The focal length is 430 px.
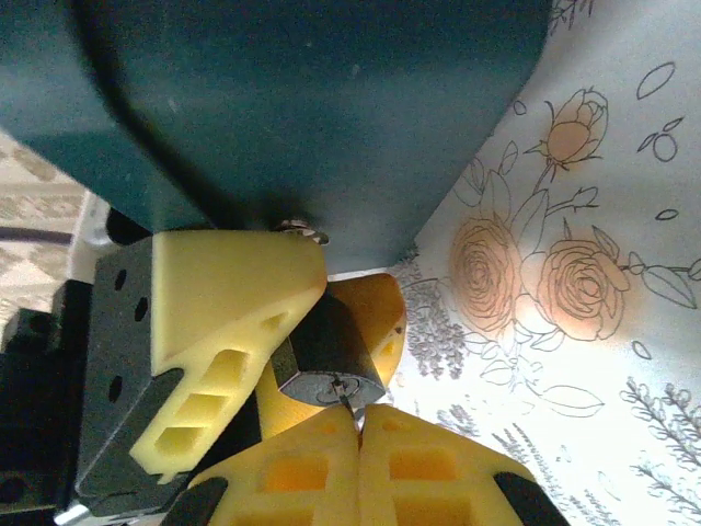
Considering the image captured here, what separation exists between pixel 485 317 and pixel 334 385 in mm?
71

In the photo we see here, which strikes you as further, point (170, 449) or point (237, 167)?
point (170, 449)

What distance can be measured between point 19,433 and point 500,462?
0.115 metres

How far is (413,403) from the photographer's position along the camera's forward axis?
206mm

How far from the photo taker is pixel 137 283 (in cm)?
9.7

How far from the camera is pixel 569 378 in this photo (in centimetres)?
11.4

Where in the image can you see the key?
(358, 421)

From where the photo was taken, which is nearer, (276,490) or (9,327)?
(276,490)

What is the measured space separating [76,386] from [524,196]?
0.139m

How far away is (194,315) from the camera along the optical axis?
0.085 m

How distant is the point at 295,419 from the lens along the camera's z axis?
0.117m

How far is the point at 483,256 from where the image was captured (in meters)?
0.145

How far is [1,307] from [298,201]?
0.691 m

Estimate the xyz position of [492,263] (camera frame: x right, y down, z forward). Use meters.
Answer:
(0.046, 0.000, 0.141)

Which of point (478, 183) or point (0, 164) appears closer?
point (478, 183)

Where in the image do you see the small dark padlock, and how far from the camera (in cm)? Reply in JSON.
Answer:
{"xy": [329, 353], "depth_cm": 9.6}

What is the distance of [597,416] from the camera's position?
10.6cm

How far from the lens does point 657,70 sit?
0.086m

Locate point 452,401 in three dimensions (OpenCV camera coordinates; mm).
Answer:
(40, 56, 171)
